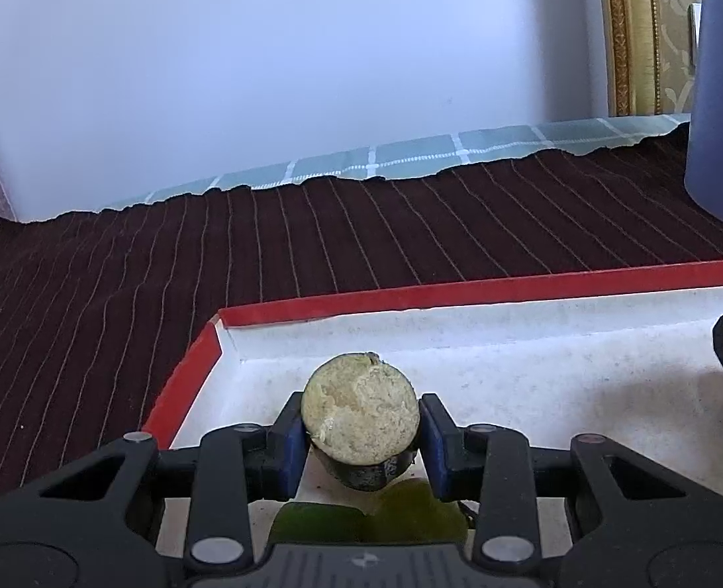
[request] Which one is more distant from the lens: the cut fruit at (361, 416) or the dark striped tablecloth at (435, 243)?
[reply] The dark striped tablecloth
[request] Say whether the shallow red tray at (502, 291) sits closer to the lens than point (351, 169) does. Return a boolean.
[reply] True
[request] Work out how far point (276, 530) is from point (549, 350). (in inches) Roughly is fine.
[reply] Around 6in
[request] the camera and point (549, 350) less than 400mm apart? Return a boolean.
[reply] True
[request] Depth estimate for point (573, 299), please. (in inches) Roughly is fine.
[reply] Around 9in
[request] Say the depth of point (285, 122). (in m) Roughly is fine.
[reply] Around 0.78m
